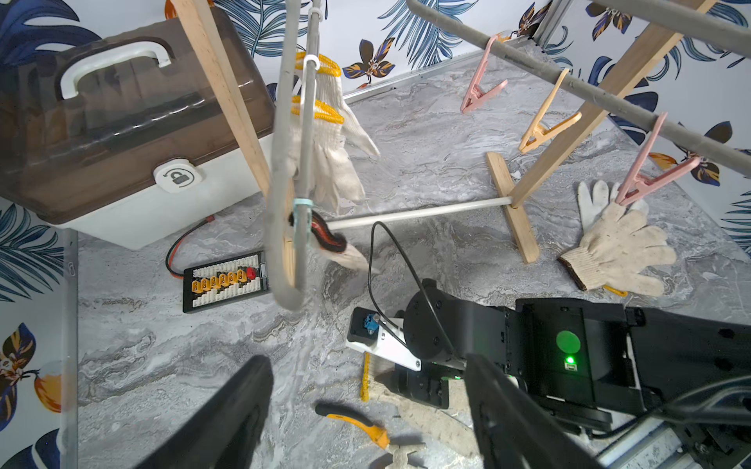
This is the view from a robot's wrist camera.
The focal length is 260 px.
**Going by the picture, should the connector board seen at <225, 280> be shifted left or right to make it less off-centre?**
right

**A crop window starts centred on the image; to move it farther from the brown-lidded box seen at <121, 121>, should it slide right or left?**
right

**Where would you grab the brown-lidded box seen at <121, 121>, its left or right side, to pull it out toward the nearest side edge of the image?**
left

